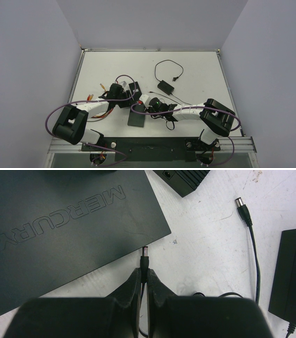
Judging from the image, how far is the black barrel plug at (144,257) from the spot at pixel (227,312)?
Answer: 11.2 cm
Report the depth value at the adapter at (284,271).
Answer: 17.8 cm
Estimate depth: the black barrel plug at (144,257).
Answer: 14.1 cm
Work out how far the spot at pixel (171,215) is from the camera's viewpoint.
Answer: 16.0 cm
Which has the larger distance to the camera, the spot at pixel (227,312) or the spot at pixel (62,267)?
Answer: The spot at pixel (62,267)
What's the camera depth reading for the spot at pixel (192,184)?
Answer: 13.3 cm
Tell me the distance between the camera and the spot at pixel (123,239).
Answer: 12.8 cm
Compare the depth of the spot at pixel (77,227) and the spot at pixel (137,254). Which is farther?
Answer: The spot at pixel (137,254)
